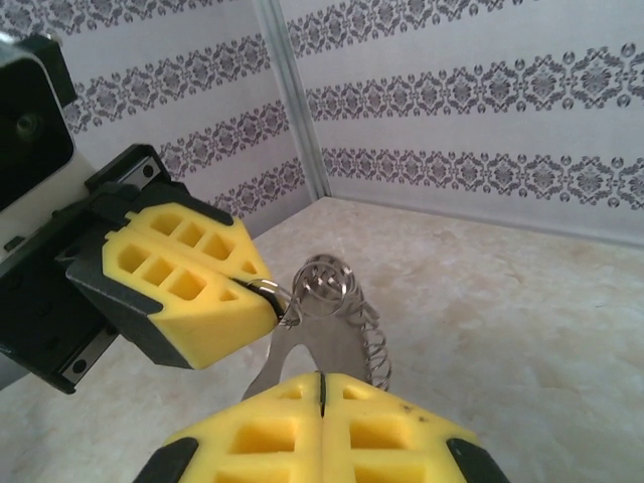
Let me know how far beyond the spot at (283,319) the spot at (144,141) sits along the viewing direction. Give it in inches.
22.2 in
Give the depth of the spot at (136,104) relative to the camera. Give it in inches.
27.1 in
depth of the spot at (598,58)
Give it in inches.
18.3 in
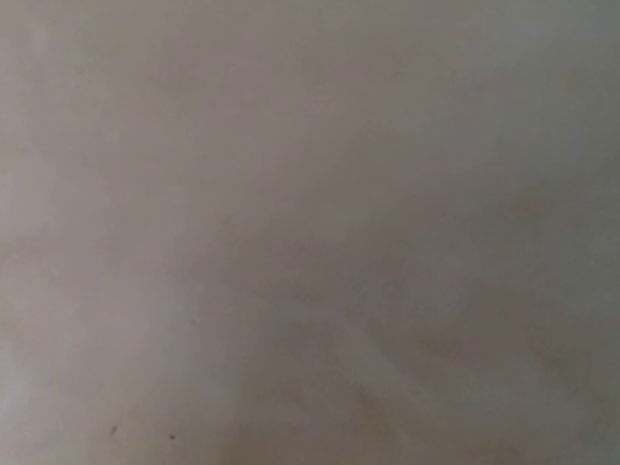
Give the depth of the spot at (127,38) relative to the camera. Give it in inches.
3.8 in
depth of the spot at (343,260)
Give it in inches.
3.6 in
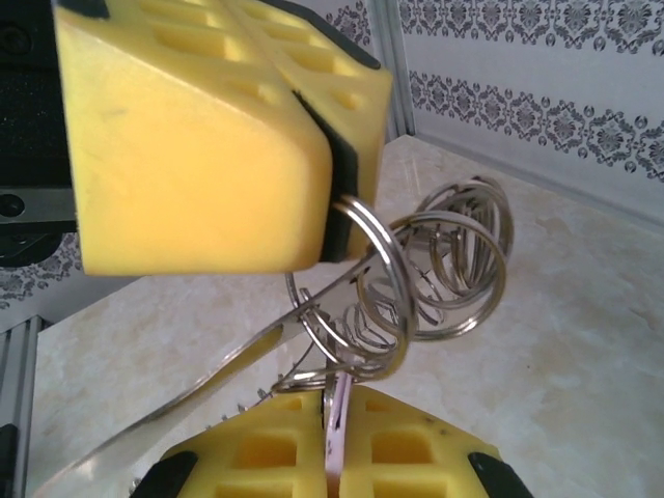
Give the depth of the spot at (367,68) relative to the camera. Give it in inches.
2.9 in
depth of the spot at (470,408)
Give it in inches.
14.2 in
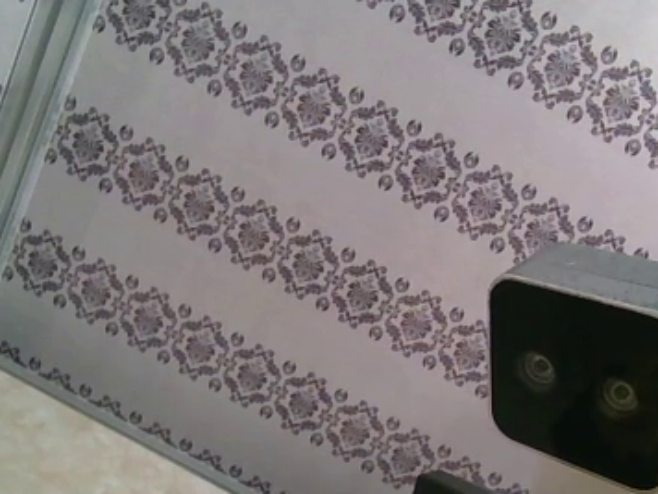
Give the depth of the spot at (607,404) relative to the camera. Give it in inches.
5.5 in
depth of the spot at (30,287)
Give it in inches.
30.7 in
